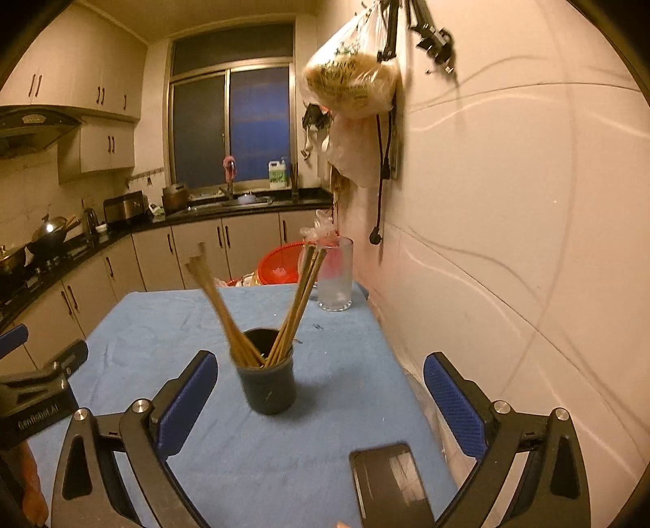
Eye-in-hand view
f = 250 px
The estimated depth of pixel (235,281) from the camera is 1.061m.
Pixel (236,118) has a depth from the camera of 1.689m.
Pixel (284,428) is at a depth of 0.288m.
